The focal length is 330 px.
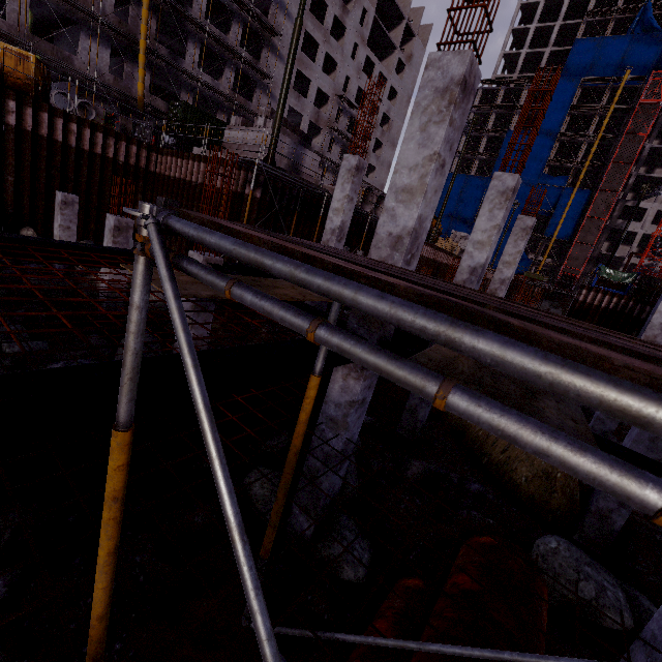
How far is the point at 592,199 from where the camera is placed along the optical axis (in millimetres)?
53562

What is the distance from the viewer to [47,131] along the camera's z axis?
14.0 metres

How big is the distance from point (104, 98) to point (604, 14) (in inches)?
3003

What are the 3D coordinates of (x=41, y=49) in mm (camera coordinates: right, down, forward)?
(-20553, -20038, 23531)

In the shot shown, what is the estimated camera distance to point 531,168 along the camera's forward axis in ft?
186

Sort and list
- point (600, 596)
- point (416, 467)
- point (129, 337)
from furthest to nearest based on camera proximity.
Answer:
point (416, 467) > point (600, 596) > point (129, 337)

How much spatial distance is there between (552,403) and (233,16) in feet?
144

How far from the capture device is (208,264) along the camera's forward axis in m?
8.16

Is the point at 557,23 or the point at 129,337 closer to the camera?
the point at 129,337

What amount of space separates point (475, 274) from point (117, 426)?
30.3 feet

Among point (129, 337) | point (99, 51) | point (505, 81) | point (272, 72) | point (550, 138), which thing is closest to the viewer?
point (129, 337)

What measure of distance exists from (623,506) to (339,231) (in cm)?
1070

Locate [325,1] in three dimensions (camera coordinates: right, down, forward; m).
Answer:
(-0.67, -39.00, 39.19)

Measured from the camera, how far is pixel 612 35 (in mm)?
52625

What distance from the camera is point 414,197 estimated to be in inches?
191

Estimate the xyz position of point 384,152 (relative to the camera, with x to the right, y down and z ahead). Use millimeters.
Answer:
(9515, -31872, 59125)

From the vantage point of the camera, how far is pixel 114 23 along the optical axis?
2591 cm

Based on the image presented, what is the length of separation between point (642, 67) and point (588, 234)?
2641 centimetres

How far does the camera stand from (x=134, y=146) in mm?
16578

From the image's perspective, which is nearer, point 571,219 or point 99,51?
point 99,51

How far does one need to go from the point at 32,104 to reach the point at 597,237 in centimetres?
6561

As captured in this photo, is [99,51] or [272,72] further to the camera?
[272,72]

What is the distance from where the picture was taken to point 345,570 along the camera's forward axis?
6.09m
